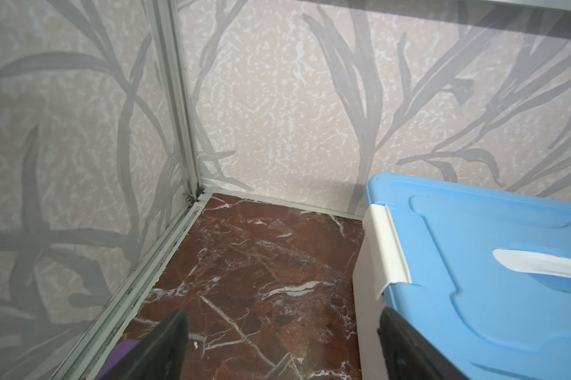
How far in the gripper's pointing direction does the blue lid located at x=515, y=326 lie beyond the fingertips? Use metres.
~0.042 m.
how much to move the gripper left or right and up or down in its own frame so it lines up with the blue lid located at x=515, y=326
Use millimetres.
Right: 172 mm / down: 67 mm.
